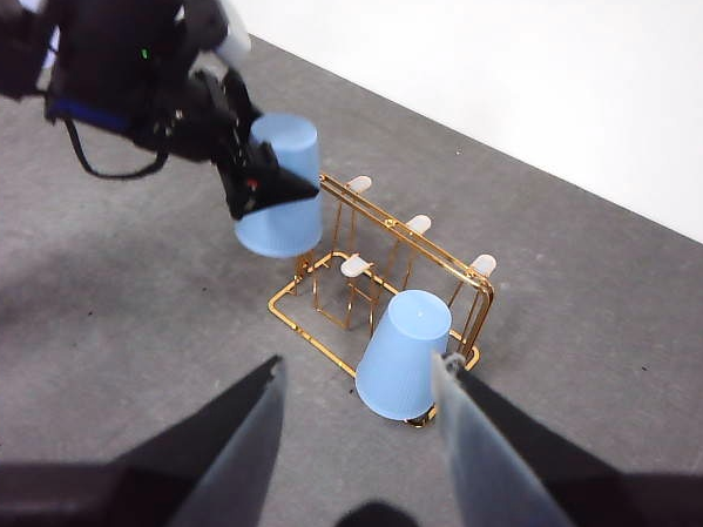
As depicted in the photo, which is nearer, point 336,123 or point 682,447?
point 682,447

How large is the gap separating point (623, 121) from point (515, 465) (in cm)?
78.3

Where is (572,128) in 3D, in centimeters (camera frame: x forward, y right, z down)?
(78.9, 33.2, -20.3)

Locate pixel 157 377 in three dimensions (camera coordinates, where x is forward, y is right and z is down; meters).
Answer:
(0.545, -0.196, 0.116)

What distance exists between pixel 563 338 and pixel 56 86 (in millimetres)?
561

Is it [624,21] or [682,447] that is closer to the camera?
[682,447]

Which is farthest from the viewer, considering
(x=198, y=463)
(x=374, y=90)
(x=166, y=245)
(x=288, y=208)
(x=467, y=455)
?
(x=374, y=90)

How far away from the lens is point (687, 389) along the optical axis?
1.940ft

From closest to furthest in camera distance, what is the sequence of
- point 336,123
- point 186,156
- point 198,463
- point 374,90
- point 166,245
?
1. point 198,463
2. point 186,156
3. point 166,245
4. point 336,123
5. point 374,90

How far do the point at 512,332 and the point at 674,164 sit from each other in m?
0.359

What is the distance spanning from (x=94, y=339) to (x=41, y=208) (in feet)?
0.740

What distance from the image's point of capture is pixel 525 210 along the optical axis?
30.56 inches

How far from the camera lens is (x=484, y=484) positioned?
98mm

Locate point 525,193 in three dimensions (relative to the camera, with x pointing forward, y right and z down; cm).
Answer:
(80.5, 26.7, -10.8)

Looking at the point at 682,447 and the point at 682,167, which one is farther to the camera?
the point at 682,167

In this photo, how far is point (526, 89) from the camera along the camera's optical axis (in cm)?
79.8

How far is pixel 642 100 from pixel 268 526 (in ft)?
2.276

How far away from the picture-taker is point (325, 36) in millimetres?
959

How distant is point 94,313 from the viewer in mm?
589

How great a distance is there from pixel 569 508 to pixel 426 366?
38.7cm

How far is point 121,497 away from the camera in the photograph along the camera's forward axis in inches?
2.18

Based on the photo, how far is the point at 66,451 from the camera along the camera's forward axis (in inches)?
19.22

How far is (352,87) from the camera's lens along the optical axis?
96.1 centimetres
